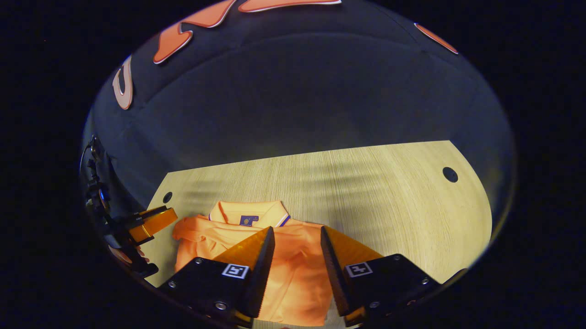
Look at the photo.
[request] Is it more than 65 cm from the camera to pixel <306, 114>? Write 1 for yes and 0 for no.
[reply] 0
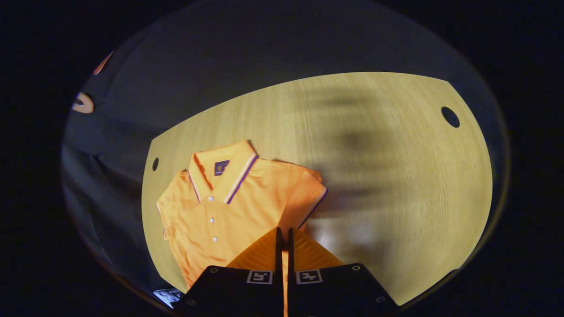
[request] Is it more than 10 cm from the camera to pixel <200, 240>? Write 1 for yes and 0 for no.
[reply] 1
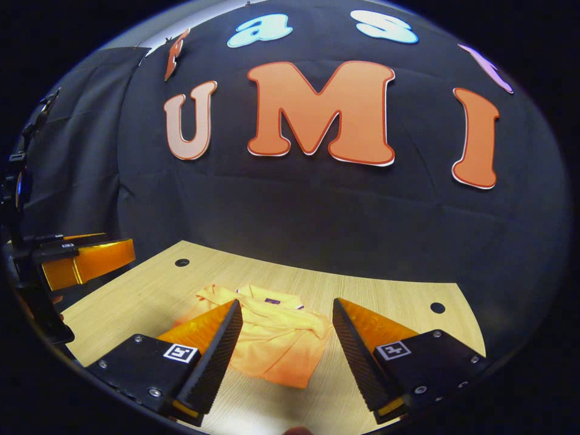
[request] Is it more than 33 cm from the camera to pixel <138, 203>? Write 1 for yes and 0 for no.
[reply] 1
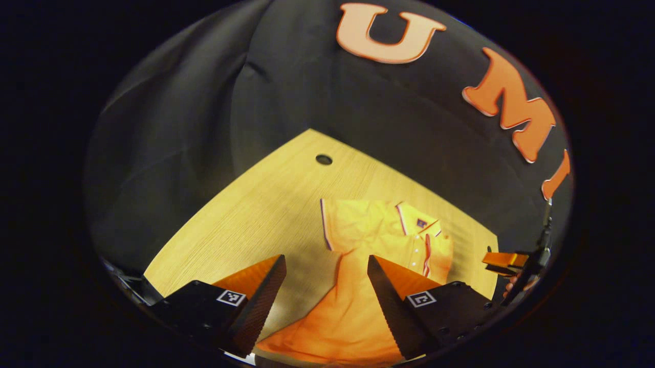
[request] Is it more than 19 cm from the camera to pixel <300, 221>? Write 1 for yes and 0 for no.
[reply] 1
